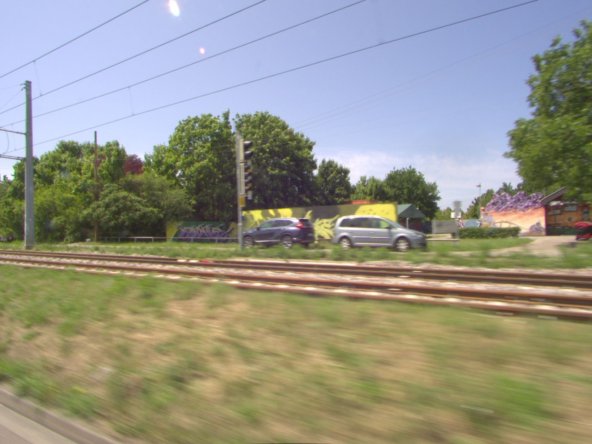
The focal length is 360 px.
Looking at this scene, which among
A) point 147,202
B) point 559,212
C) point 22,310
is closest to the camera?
point 22,310

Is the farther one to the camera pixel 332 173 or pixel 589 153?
pixel 332 173

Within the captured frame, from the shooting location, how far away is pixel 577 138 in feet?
68.0

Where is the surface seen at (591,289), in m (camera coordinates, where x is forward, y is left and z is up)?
(6.44, -5.18, -1.14)

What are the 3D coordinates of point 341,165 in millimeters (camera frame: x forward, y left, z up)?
(52964, -6621, 7856)

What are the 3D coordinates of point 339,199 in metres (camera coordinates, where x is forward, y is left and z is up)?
(51.26, -6.13, 3.04)

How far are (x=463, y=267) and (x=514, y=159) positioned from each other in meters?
16.4

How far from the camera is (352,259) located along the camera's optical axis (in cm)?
1161

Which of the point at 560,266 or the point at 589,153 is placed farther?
the point at 589,153

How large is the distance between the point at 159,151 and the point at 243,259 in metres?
29.7

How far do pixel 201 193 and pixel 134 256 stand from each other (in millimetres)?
22551

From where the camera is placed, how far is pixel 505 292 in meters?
6.25

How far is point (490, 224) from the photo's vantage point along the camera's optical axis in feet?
136

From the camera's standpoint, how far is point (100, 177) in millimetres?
36326

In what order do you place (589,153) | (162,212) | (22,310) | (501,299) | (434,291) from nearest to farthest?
(22,310) → (501,299) → (434,291) → (589,153) → (162,212)

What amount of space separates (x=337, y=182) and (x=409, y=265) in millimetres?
42745

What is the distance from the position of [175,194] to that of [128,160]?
491 inches

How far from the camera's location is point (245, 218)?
3376 cm

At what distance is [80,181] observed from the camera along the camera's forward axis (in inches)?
1342

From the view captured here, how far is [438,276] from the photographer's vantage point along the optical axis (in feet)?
25.1

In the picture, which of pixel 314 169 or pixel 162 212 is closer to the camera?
pixel 162 212

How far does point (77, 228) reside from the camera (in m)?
37.3

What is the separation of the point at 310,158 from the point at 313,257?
33.3 meters
